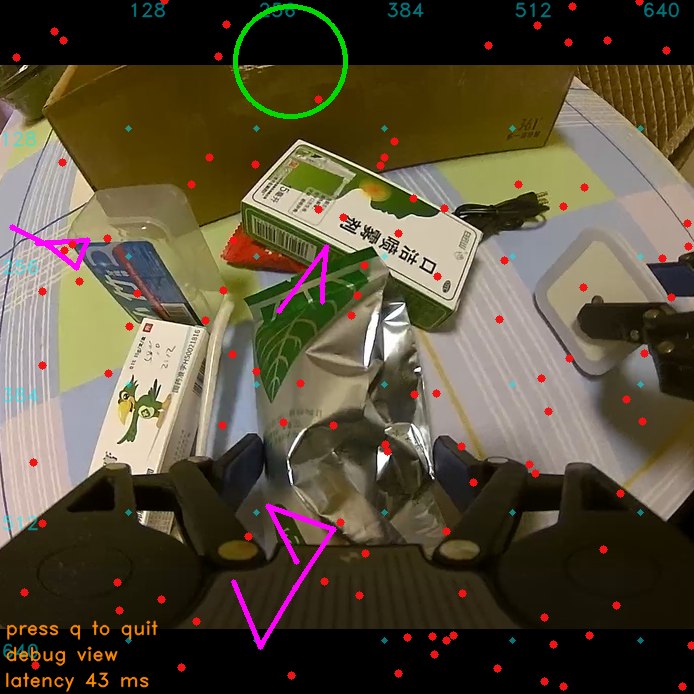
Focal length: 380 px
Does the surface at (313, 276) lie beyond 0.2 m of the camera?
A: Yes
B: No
B

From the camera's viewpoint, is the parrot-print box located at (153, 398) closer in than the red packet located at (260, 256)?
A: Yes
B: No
A

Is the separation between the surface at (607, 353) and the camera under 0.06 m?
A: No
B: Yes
A

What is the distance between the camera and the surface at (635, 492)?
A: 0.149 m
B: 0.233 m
A

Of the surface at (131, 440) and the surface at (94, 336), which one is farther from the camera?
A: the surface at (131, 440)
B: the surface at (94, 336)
B

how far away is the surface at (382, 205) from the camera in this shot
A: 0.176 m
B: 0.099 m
A

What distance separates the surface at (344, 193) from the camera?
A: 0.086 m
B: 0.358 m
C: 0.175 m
C

